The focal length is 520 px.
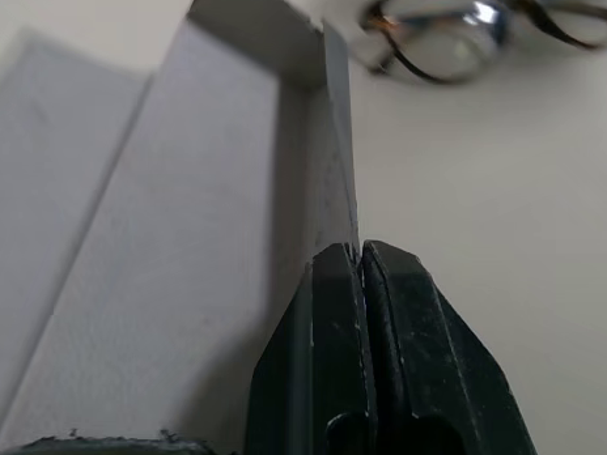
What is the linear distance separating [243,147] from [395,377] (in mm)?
108

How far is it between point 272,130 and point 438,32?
0.096 meters

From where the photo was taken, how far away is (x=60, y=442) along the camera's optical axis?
85 millimetres

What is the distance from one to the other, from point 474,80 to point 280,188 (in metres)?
0.100

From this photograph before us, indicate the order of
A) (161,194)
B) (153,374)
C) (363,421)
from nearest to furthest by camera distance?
(363,421)
(153,374)
(161,194)

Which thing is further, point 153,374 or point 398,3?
point 398,3

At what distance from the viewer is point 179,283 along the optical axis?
0.390 feet

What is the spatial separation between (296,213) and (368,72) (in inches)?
3.25

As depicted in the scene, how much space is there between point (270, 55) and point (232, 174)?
68 millimetres

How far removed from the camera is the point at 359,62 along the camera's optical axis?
198 mm

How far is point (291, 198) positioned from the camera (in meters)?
0.145

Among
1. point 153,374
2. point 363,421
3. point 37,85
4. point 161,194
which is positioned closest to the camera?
point 363,421

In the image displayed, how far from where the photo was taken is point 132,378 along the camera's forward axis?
0.101 m

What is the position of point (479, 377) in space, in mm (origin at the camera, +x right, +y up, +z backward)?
(21, -18, -63)

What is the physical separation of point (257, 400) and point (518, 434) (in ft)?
0.098

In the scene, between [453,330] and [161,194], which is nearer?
[453,330]

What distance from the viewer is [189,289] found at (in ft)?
0.387

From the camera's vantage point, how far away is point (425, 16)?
21.2 centimetres

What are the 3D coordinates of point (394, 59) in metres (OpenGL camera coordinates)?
(0.036, 0.067, -0.202)

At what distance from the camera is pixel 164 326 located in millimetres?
111

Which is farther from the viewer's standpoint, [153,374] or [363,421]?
[153,374]

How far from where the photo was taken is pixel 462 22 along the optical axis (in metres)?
0.213

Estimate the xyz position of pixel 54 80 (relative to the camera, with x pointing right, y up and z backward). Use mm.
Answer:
(-92, 55, -188)
